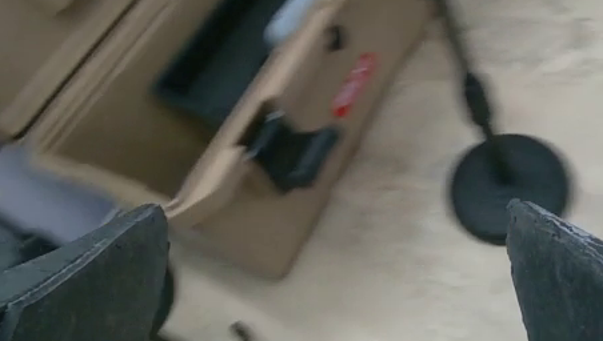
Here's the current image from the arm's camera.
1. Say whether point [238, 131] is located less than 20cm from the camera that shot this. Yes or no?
no
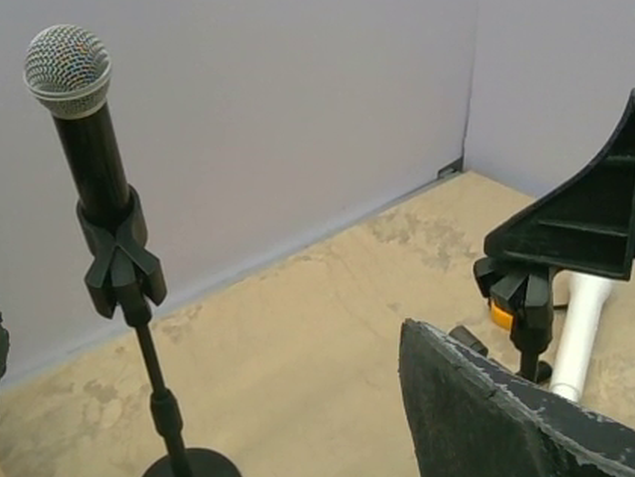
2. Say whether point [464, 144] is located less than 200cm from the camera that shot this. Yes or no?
yes
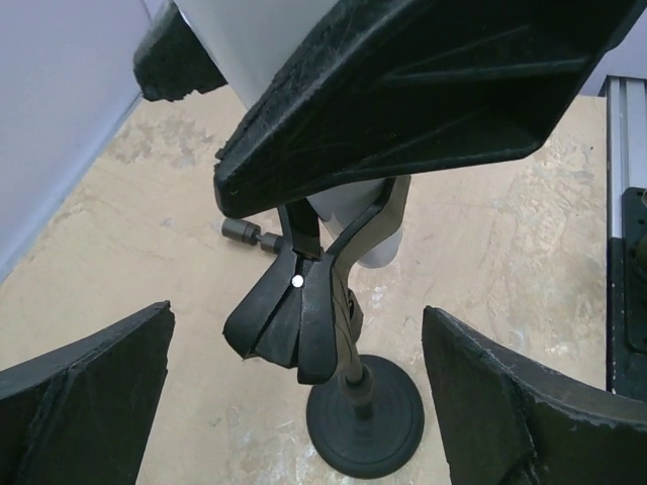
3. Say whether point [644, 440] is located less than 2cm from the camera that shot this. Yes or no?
no
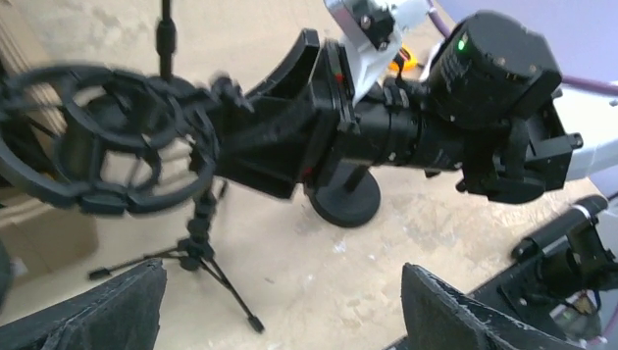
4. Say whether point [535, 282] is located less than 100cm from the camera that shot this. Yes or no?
yes
